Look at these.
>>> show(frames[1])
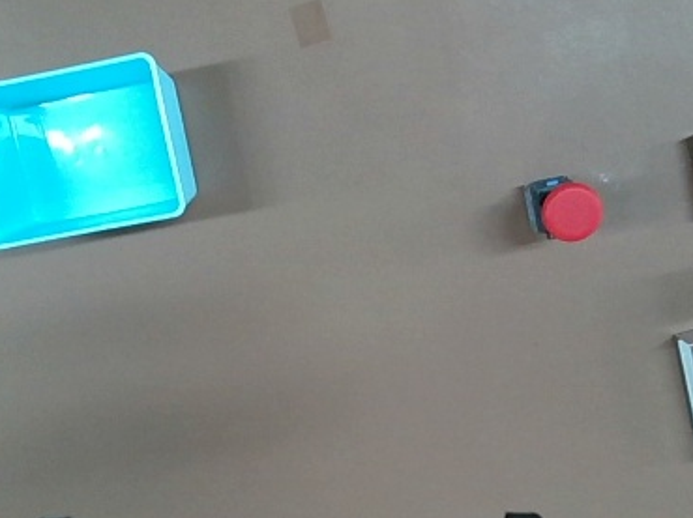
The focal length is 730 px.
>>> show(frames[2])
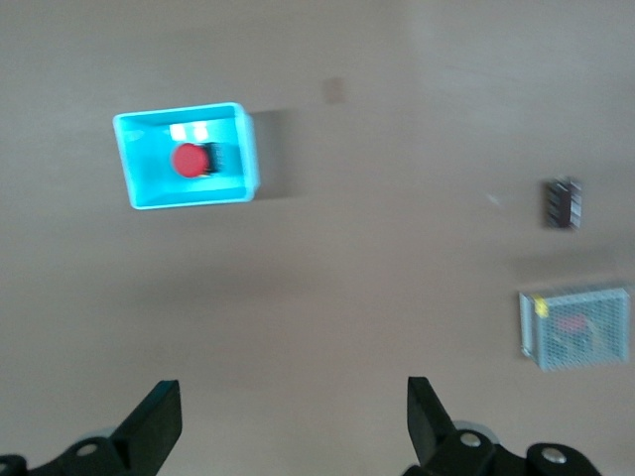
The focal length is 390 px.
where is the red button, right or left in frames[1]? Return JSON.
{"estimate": "right"}

